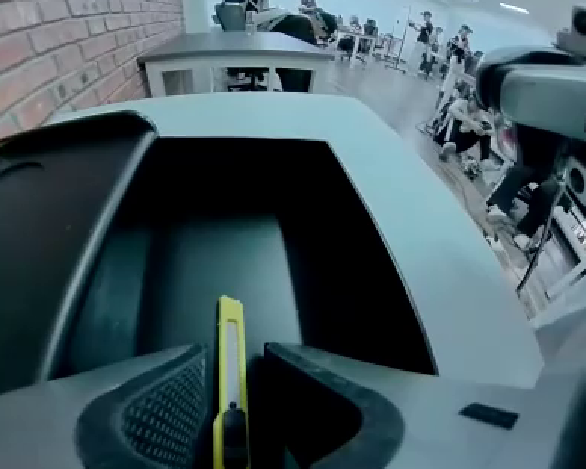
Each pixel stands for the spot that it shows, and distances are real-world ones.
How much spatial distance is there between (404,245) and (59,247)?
0.766 ft

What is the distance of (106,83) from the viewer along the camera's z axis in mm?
449

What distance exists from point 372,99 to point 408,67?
82.48 inches

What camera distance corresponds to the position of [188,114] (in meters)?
0.302

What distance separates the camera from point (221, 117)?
30.5 centimetres

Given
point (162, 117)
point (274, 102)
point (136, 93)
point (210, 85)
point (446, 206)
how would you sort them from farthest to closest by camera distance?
point (210, 85)
point (136, 93)
point (274, 102)
point (162, 117)
point (446, 206)

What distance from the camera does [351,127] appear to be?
13.30 inches

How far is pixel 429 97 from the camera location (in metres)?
3.463

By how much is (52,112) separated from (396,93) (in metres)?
4.191

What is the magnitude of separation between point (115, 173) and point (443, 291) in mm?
237

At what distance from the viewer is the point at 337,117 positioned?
35.8 cm

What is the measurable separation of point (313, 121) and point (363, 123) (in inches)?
3.47

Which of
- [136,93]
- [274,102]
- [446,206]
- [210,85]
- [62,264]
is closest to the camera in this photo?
[62,264]

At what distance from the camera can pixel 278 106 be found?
355mm

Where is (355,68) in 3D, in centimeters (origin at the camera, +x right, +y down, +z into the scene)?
(138.8, -323.9, 404.7)

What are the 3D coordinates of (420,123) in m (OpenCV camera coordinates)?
(1.639, -1.350, 2.645)

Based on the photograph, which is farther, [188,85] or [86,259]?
[188,85]

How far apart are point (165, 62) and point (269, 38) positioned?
72.3cm

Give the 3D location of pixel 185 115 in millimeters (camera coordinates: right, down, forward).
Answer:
(-157, -185, 297)

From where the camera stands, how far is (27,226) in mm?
58

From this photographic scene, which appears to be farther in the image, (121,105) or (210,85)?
(210,85)

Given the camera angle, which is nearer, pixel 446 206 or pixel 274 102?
pixel 446 206

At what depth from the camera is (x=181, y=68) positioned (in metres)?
0.738
